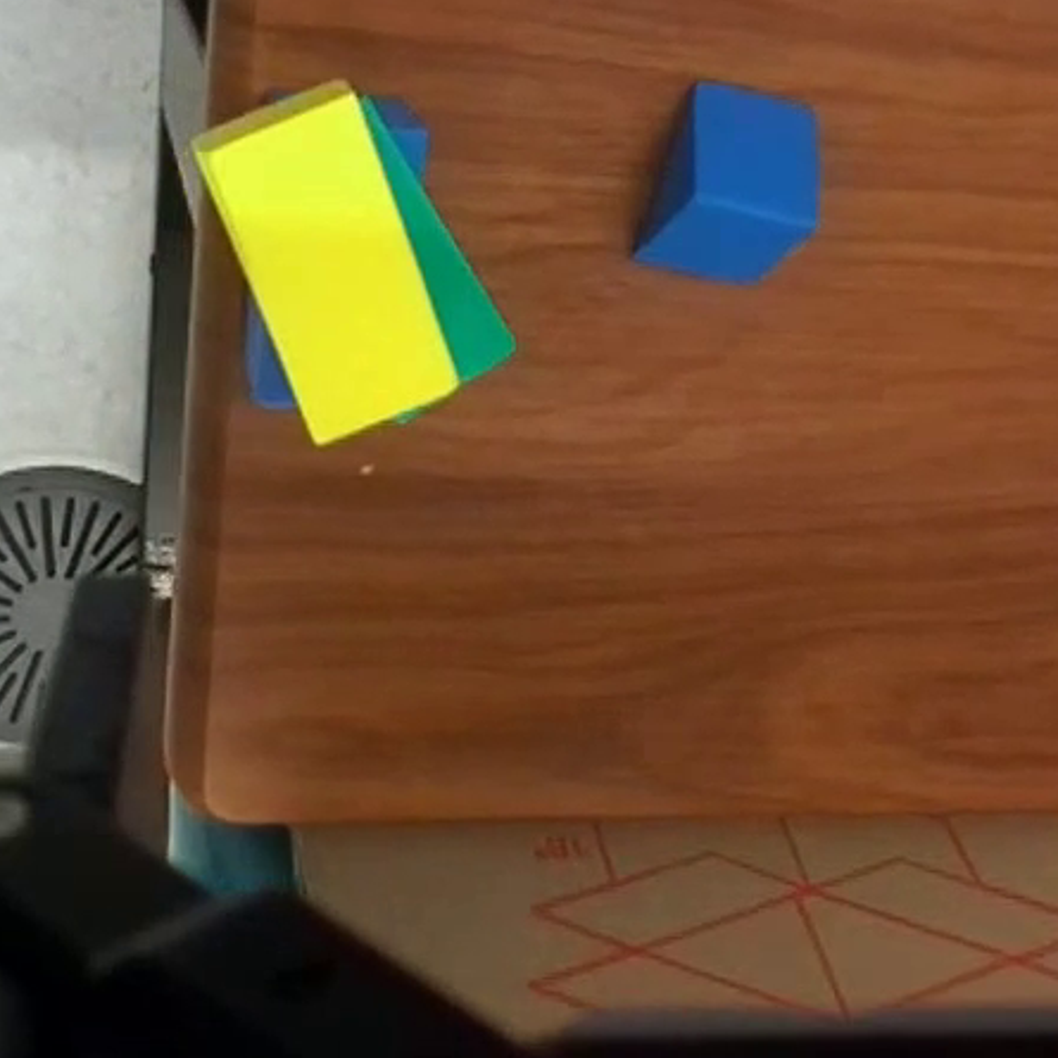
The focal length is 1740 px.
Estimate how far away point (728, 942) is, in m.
0.42
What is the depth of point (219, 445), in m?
0.38
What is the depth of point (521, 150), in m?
0.36
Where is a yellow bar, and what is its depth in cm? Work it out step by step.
Pixel: (331, 265)
Edge pixels: (265, 108), (402, 416)
Size in pixels = √((402 − 265)² + (416 − 108)²) = 337 px
True size ≈ 6.1 cm
Distance = focal length × true size ÷ size in pixels = 1740 × 6.1 ÷ 337 = 31.5 cm
